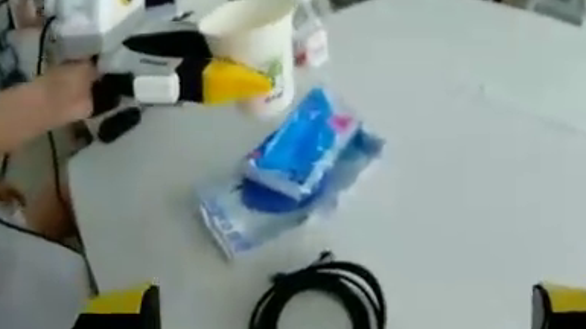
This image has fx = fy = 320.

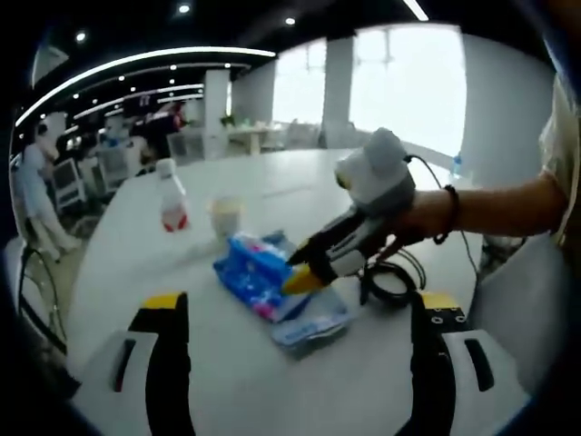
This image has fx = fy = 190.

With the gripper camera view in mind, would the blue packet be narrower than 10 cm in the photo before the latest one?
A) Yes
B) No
A

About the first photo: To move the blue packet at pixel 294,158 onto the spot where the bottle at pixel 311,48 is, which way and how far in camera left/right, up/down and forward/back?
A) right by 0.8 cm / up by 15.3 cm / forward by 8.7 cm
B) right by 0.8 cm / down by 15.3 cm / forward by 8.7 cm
A

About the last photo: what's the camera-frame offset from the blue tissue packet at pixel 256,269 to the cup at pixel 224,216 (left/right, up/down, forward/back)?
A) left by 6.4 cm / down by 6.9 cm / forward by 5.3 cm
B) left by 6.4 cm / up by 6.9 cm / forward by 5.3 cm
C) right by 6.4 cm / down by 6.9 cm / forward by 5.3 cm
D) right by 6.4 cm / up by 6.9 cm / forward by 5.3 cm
B

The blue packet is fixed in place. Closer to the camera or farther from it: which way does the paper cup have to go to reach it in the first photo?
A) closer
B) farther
B

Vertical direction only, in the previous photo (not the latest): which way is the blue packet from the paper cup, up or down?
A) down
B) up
A

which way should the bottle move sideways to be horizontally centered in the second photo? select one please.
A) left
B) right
B

